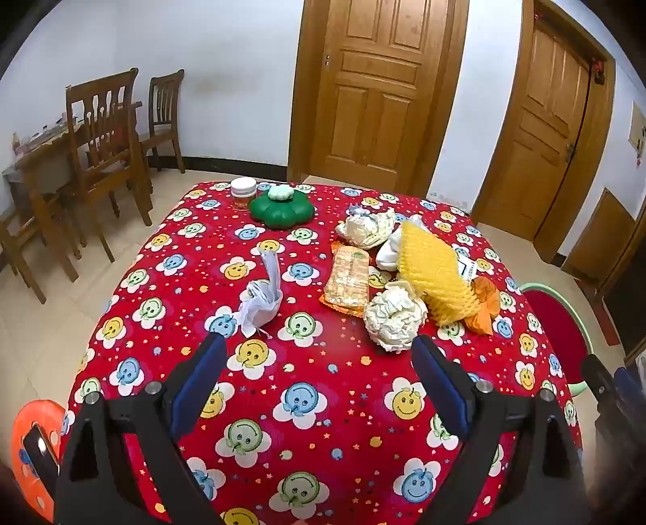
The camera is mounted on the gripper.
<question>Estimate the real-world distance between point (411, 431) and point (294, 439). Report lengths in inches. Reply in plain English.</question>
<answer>The straight-line distance between point (411, 431) and point (294, 439) is 3.5 inches.</answer>
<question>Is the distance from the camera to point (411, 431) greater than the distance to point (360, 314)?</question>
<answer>no</answer>
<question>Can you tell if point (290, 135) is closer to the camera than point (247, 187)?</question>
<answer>no</answer>
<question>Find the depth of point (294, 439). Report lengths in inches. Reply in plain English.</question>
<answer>Along the camera's viewing axis, point (294, 439) is 5.8 inches out.</answer>
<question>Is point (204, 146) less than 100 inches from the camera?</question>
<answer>yes</answer>
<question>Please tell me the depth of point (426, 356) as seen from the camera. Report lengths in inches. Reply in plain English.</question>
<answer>The distance between the lens and point (426, 356) is 3.6 inches.</answer>
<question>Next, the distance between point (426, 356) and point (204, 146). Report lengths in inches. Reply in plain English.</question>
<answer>Point (426, 356) and point (204, 146) are 83.4 inches apart.</answer>
